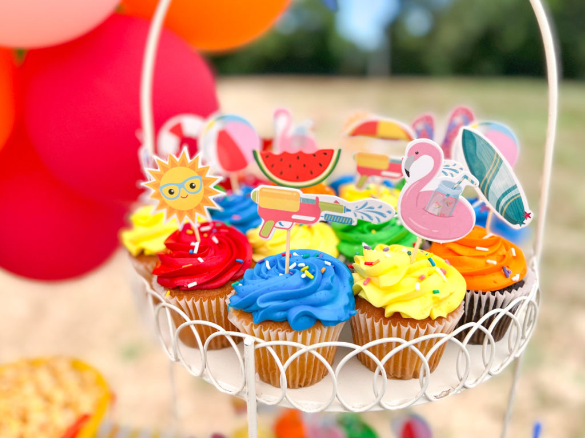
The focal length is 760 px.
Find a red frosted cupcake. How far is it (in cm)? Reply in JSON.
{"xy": [203, 275], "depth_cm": 45.3}
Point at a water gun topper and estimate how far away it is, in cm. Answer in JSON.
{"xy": [312, 209], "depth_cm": 41.6}
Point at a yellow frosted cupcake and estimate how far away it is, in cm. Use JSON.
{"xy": [404, 305], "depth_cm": 42.8}
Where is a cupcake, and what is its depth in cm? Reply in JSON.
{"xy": [293, 311], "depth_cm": 41.5}
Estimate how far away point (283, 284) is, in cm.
42.4
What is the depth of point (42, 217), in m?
0.563
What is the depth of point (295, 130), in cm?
56.4
